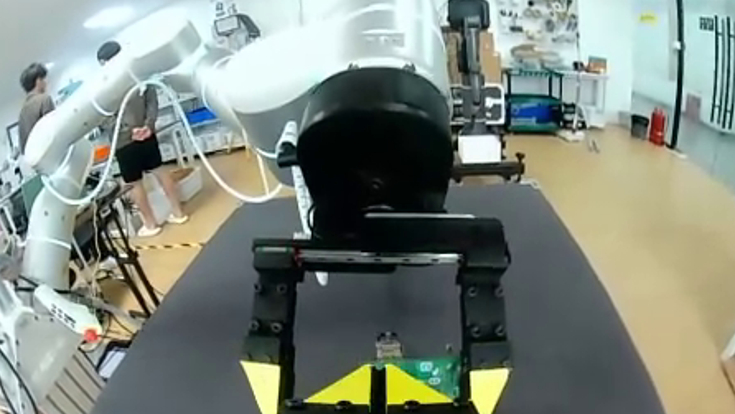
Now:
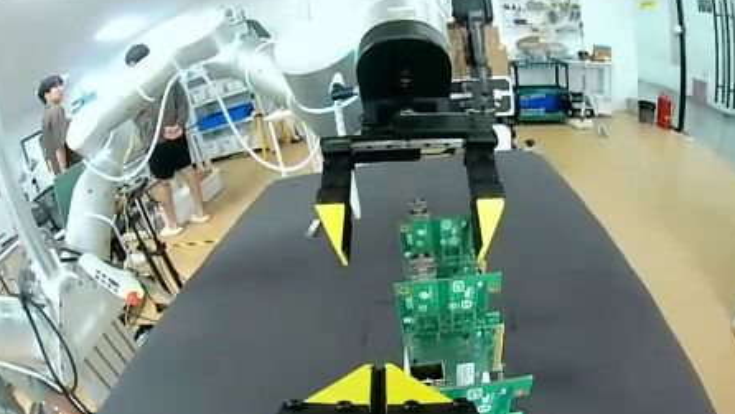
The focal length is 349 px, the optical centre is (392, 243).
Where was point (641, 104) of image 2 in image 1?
[634, 118]
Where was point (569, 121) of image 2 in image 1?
[560, 132]
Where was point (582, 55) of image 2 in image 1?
[577, 66]
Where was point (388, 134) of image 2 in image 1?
[348, 243]
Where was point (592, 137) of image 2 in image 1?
[583, 151]
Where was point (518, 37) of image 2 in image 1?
[513, 44]
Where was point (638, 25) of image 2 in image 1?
[636, 39]
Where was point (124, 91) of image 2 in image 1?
[80, 103]
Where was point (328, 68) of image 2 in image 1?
[286, 106]
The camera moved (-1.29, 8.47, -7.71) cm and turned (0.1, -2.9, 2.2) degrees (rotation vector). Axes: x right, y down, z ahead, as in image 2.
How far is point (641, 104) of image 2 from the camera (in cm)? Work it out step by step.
Same point in image 1: (634, 118)
Lens distortion: too large to triangulate
Estimated depth: about 326.6 cm
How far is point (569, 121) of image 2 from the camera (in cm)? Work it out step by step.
Same point in image 1: (560, 132)
Lens distortion: too large to triangulate
Estimated depth: about 339.9 cm
